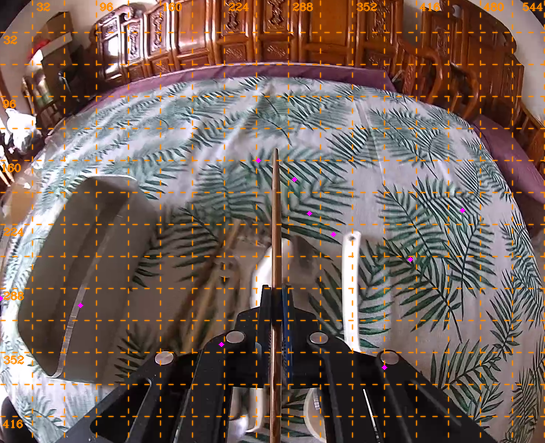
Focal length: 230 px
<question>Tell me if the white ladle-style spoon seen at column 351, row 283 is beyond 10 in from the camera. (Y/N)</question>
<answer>N.</answer>
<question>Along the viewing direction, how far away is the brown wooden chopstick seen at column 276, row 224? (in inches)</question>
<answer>5.7</answer>
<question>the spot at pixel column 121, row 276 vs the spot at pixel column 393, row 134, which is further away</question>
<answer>spot at pixel column 393, row 134</answer>
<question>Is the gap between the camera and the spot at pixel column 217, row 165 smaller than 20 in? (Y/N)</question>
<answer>Y.</answer>
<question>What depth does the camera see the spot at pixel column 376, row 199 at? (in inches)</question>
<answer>9.0</answer>
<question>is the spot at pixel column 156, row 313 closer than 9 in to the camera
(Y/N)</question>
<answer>Y.</answer>
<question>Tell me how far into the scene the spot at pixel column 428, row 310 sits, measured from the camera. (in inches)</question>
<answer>6.1</answer>
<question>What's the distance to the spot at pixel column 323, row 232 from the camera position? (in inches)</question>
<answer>8.2</answer>
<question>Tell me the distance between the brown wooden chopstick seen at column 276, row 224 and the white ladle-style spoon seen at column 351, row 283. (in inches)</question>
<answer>2.8</answer>
